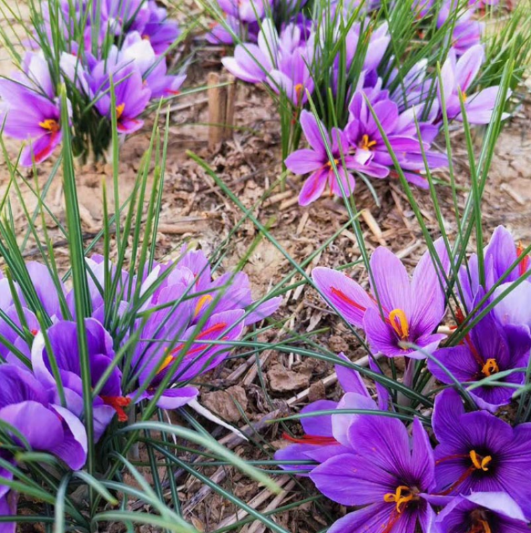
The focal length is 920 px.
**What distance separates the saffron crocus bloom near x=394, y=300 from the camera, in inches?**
17.1 inches, roughly.

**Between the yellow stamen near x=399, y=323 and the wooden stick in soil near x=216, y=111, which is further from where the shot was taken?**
the wooden stick in soil

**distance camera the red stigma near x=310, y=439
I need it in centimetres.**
Its depth is about 43.5 centimetres.

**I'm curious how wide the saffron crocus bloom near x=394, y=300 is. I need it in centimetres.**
Looks like 6.1 centimetres.

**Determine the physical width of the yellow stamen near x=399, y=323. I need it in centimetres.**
Approximately 0.8 centimetres.

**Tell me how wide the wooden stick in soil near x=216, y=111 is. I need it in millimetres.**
Best guess: 13 millimetres.

